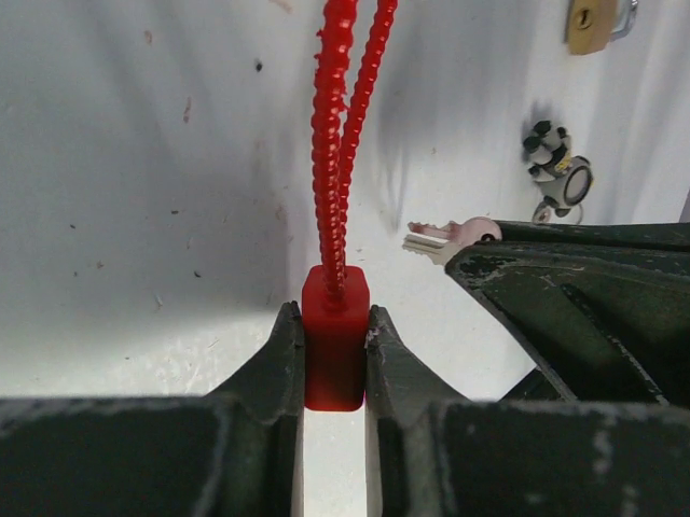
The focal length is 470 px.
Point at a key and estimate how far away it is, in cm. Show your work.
Location: (479, 228)
Opposite edges: (402, 246), (502, 237)
Span in pixels = √((502 − 402)² + (246 − 237)²) = 100 px
Real span ≈ 3.4 cm
Depth = focal length × real span / span in pixels = 470 × 3.4 / 100 = 16.0 cm
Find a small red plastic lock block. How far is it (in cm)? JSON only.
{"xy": [335, 325], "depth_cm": 11.9}
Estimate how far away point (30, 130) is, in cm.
9.0
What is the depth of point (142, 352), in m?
0.123
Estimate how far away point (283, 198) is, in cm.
13.8
